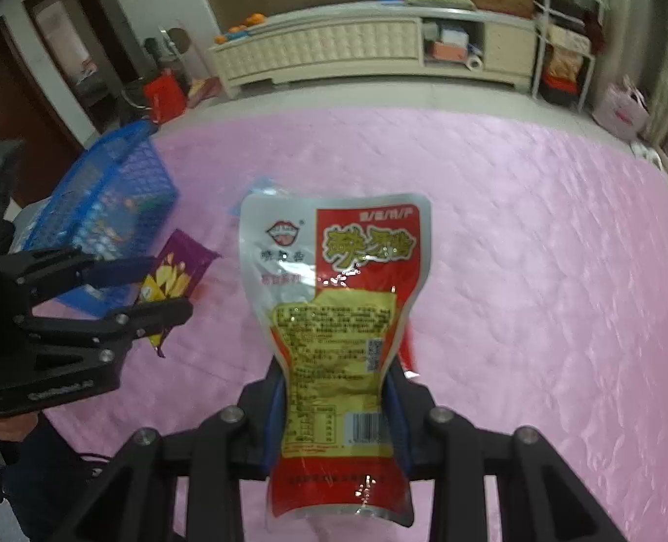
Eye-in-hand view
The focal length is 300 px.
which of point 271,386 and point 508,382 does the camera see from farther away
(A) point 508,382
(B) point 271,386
(A)
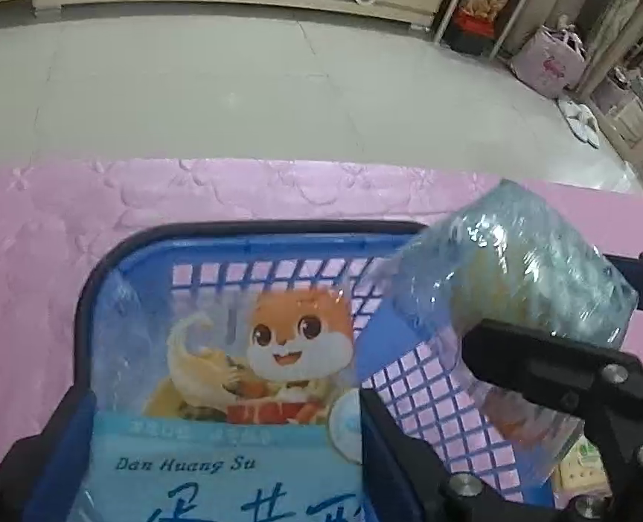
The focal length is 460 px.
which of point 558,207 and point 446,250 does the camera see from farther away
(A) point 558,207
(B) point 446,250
(A)
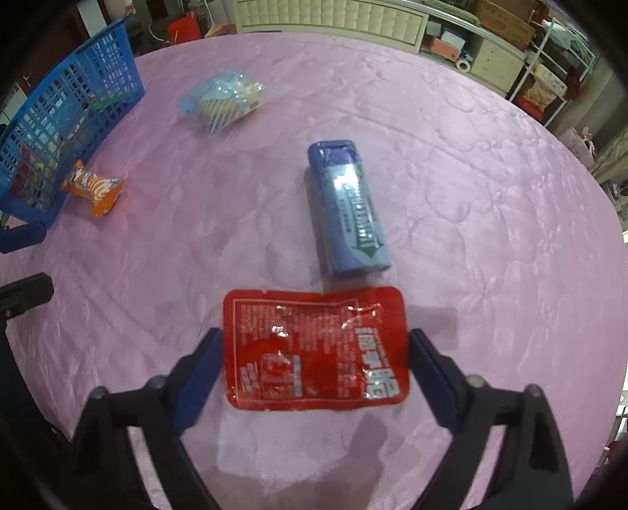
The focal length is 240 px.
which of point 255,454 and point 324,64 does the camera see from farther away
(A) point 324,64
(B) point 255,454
(A)
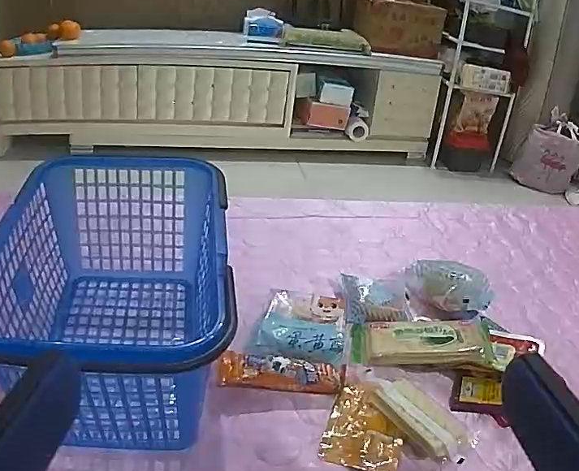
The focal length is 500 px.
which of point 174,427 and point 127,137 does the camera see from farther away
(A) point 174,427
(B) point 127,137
(B)
